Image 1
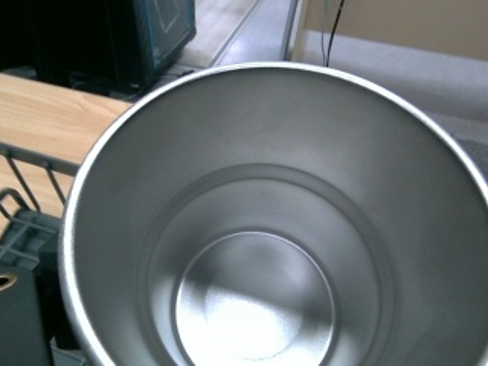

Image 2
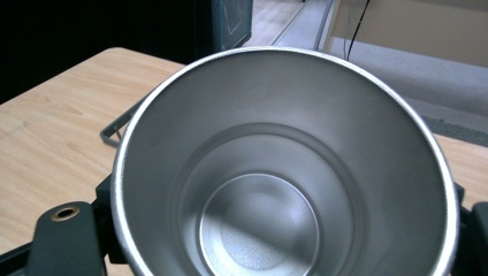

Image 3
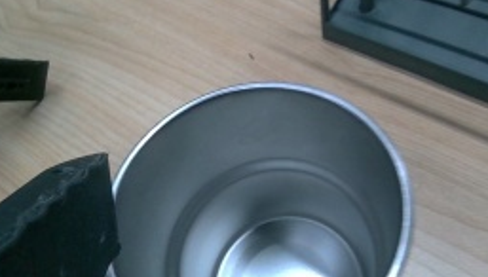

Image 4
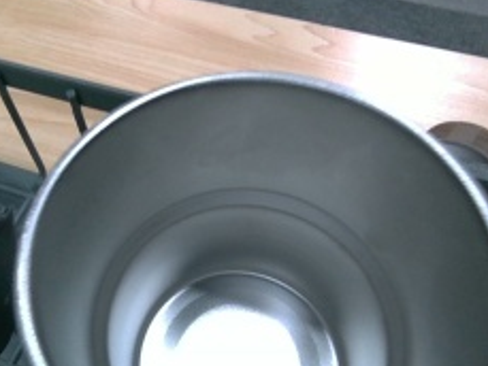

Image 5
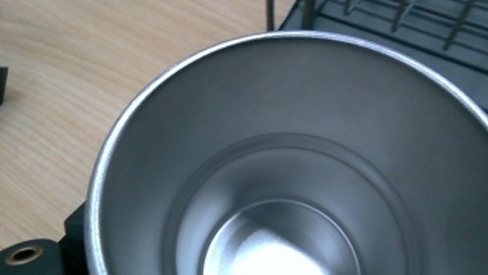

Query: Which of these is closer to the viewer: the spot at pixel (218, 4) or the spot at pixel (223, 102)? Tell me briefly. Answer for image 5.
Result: That's the spot at pixel (223, 102).
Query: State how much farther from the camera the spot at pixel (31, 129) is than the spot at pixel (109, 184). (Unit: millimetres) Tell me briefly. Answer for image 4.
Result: About 170 mm further away.
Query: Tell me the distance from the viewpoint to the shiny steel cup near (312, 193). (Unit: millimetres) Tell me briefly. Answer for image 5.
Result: About 117 mm.
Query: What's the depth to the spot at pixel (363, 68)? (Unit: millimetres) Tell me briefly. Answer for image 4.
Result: Roughly 291 mm from the viewpoint.
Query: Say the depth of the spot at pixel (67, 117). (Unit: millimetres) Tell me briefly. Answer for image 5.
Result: Estimated at 214 mm.
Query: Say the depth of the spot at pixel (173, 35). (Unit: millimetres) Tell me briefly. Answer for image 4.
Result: It's 303 mm away.
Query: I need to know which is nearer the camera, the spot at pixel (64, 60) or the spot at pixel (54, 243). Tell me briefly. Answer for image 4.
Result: The closer one is the spot at pixel (54, 243).
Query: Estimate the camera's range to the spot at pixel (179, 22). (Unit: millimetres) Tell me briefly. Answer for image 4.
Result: Depth: 310 mm.
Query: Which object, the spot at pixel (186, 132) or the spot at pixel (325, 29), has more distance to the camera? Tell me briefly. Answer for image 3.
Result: The spot at pixel (325, 29) is farther.
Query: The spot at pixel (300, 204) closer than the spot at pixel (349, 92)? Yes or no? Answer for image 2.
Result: no
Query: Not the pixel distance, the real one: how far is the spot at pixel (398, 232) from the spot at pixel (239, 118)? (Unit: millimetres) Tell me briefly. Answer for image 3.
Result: Just about 61 mm.
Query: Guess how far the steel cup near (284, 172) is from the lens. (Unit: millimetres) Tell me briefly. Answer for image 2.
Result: 121 mm.
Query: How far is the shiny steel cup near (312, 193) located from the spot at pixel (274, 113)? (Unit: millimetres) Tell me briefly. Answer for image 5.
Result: Straight line: 41 mm.
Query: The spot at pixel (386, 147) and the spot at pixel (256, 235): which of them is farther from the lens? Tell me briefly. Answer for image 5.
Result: the spot at pixel (256, 235)
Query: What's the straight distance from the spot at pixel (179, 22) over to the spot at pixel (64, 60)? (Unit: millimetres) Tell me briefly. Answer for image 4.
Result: I get 81 mm.
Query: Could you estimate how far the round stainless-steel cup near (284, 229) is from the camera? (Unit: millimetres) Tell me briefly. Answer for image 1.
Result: I'd estimate 123 mm.
